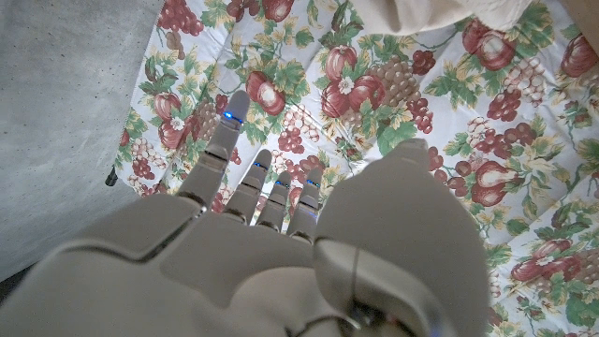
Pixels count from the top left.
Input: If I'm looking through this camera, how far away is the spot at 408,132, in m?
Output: About 0.416 meters.
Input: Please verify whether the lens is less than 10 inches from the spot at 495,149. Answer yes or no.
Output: No.
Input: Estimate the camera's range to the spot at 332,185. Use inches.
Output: About 18.6 inches.
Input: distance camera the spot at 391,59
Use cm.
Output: About 41.4 centimeters.
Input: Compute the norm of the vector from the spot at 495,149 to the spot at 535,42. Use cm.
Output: About 17.6 centimeters.
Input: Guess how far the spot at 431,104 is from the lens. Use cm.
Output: About 39.8 centimeters.
